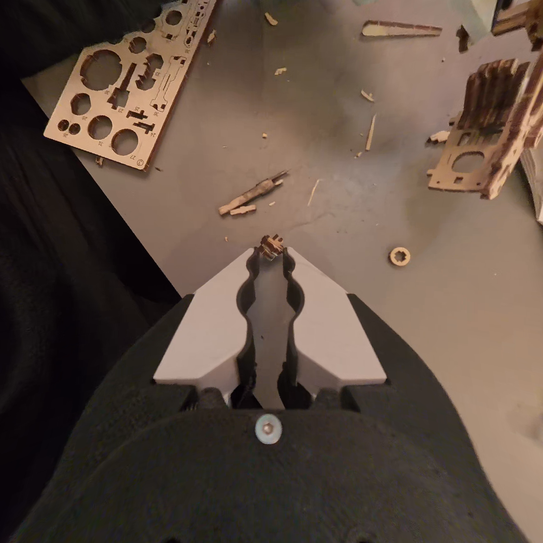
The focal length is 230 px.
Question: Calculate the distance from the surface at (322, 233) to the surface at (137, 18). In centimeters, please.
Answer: ~21.0 cm

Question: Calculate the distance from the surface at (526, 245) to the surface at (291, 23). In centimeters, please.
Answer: ~22.6 cm

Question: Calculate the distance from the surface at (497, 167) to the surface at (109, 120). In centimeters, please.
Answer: ~25.3 cm

